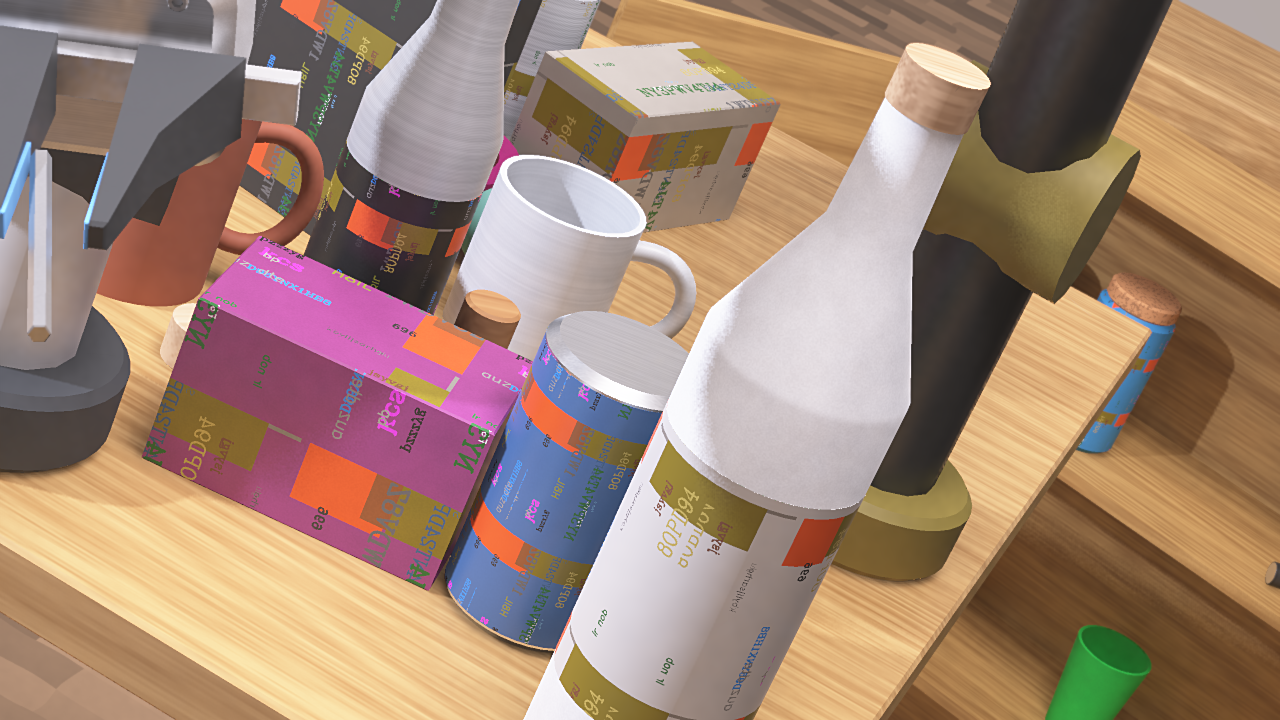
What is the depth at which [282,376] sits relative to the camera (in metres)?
1.057

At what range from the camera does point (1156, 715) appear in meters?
2.593

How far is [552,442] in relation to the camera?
103.1cm

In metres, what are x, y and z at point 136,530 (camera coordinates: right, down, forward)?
(-0.190, 0.064, 1.040)

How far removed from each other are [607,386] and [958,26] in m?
4.303

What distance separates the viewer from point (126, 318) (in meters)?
1.174

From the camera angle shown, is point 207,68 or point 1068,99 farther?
point 1068,99

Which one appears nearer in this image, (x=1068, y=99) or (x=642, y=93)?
(x=1068, y=99)

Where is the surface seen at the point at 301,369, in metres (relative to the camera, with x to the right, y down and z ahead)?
(-0.130, 0.004, 1.054)

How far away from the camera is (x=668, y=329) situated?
128.8 cm

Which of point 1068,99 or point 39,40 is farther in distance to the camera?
point 1068,99

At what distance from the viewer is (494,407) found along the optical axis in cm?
106.6

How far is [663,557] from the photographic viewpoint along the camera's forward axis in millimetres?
945

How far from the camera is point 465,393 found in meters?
1.067

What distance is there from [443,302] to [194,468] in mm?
246

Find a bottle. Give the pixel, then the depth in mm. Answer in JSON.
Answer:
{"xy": [767, 439], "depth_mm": 916}

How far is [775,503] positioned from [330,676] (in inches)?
7.51

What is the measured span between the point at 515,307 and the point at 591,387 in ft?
0.450
